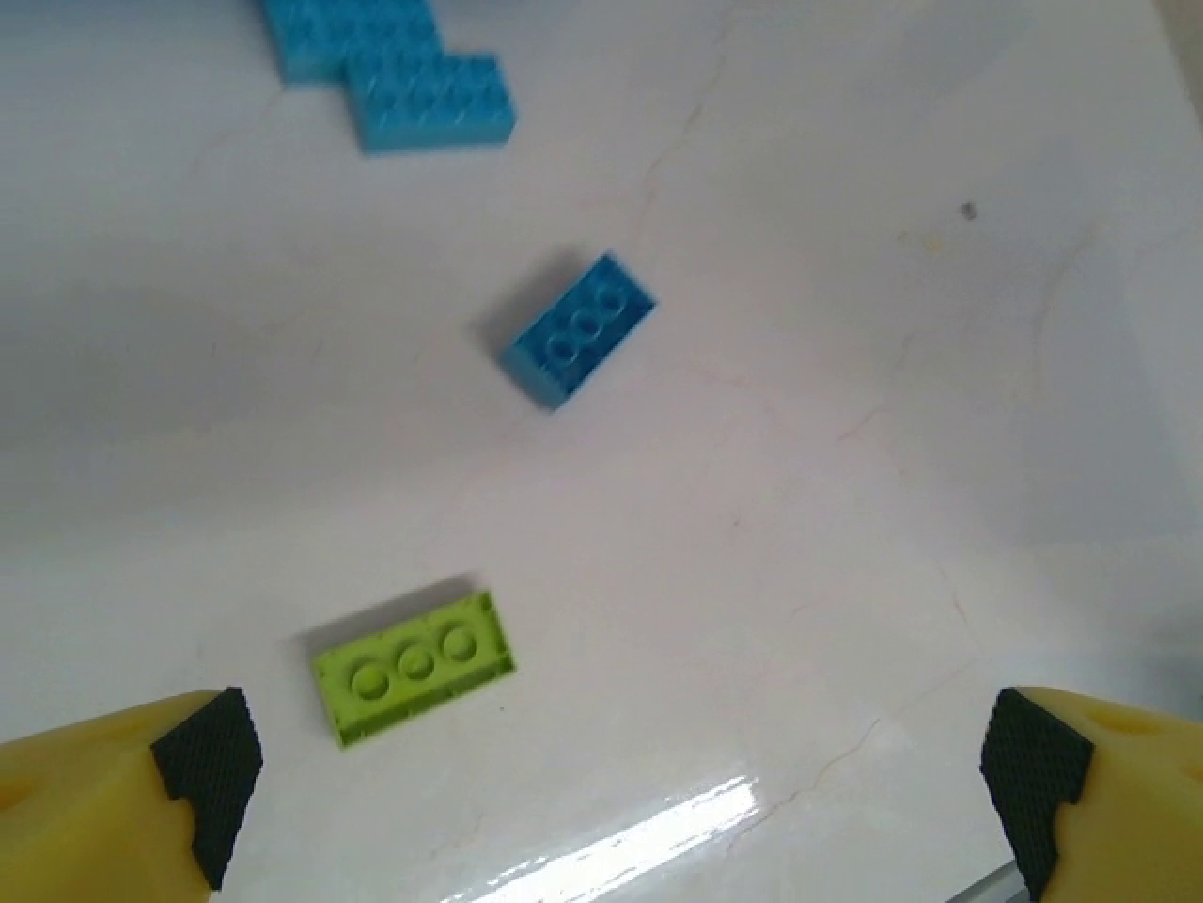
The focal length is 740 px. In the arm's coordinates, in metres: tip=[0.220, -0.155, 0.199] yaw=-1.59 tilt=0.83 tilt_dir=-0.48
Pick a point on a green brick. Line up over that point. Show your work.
Green brick: at (390, 676)
Spot straight below the gripper: (388, 685)
Gap right in the picture ≈ -0.001 m
Gap up in the picture ≈ 0.003 m
Picture right, in the arm's axes = (cos(yaw), sin(yaw)) = (cos(-1.59), sin(-1.59)) = (-0.019, -1.000)
Picture up, in the arm's axes = (-sin(yaw), cos(yaw)) = (1.000, -0.019)
Move = gap right · picture right + gap up · picture up = -0.001 · (-0.019, -1.000) + 0.003 · (1.000, -0.019) = (0.003, 0.001) m
New position = tip + move = (0.220, -0.155) + (0.003, 0.001) = (0.223, -0.154) m
Length of the move = √(0.003² + 0.001²) = 0.003 m
Already lined up (within 0.02 m)? 0.003 < 0.02, so yes
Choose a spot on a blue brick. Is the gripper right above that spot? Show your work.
Blue brick: at (587, 324)
Spot straight below the gripper: (388, 685)
Gap right in the picture ≈ 0.067 m
Gap up in the picture ≈ 0.138 m
Picture right, in the arm's axes = (cos(yaw), sin(yaw)) = (cos(-1.59), sin(-1.59)) = (-0.019, -1.000)
Picture up, in the arm's axes = (-sin(yaw), cos(yaw)) = (1.000, -0.019)
Move = gap right · picture right + gap up · picture up = 0.067 · (-0.019, -1.000) + 0.138 · (1.000, -0.019) = (0.137, -0.070) m
New position = tip + move = (0.220, -0.155) + (0.137, -0.070) = (0.357, -0.225) m
Length of the move = √(0.137² + (-0.070)²) = 0.154 m
Lined up (within 0.02 m)? 0.154 ≥ 0.02, so no
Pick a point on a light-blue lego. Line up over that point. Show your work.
Light-blue lego: at (314, 32)
Spot straight below the gripper: (388, 685)
Gap right in the picture ≈ -0.047 m
Gap up in the picture ≈ 0.237 m
Picture right, in the arm's axes = (cos(yaw), sin(yaw)) = (cos(-1.59), sin(-1.59)) = (-0.019, -1.000)
Picture up, in the arm's axes = (-sin(yaw), cos(yaw)) = (1.000, -0.019)
Move = gap right · picture right + gap up · picture up = -0.047 · (-0.019, -1.000) + 0.237 · (1.000, -0.019) = (0.238, 0.042) m
New position = tip + move = (0.220, -0.155) + (0.238, 0.042) = (0.458, -0.113) m
Length of the move = √(0.238² + 0.042²) = 0.242 m
Already lined up (within 0.02 m)? 0.242 ≥ 0.02, so no
